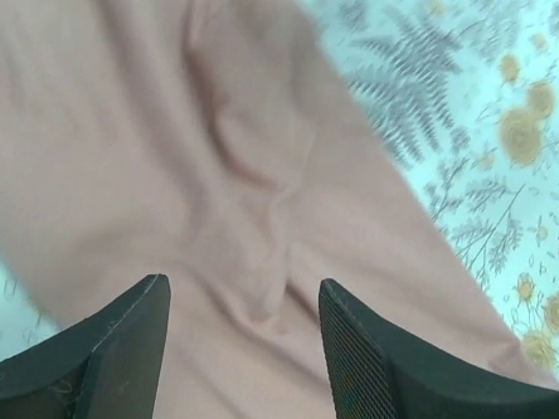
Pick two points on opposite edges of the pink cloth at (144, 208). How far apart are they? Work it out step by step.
True size ≈ 23.2 cm
Opposite edges: (29, 287), (339, 77)
Apparent size = √((339 - 29)² + (287 - 77)²) = 374 px
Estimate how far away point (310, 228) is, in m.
0.314
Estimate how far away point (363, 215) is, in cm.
32.8
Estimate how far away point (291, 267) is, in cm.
30.8
